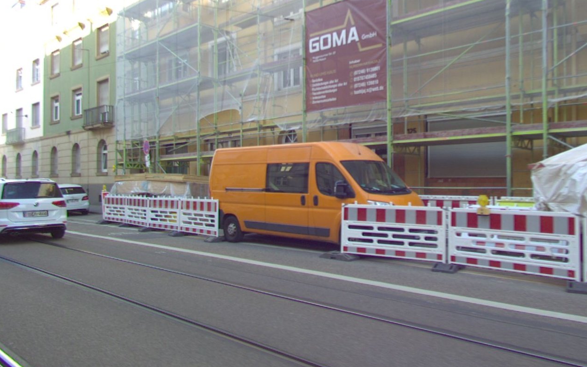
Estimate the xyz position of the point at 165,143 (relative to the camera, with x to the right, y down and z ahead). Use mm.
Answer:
(-5993, -1864, 22372)

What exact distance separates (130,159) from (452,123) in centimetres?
1809

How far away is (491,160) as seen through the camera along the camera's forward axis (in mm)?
11838

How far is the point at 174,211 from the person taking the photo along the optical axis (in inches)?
555

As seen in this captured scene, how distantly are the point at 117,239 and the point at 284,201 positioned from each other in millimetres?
5686

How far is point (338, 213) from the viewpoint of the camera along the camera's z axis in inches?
375

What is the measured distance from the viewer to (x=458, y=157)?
41.0 feet

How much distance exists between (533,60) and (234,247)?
843 centimetres

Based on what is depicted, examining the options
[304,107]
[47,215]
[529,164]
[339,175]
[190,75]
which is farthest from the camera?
[190,75]

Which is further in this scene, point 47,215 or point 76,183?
point 76,183

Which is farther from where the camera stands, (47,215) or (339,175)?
(47,215)

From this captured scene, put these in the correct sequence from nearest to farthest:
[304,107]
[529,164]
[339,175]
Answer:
[339,175] → [529,164] → [304,107]

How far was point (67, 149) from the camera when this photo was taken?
32104 mm

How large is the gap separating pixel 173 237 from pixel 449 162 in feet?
26.7

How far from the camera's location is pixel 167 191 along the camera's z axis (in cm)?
1643

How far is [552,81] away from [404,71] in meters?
3.59

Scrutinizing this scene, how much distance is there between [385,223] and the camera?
338 inches

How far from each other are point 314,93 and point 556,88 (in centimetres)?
653

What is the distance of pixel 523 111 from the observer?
1010cm

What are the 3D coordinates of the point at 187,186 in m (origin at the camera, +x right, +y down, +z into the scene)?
(-3.51, 0.10, 15.72)

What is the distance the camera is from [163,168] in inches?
933

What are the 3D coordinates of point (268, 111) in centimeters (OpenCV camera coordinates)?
(-93, -271, 1802)
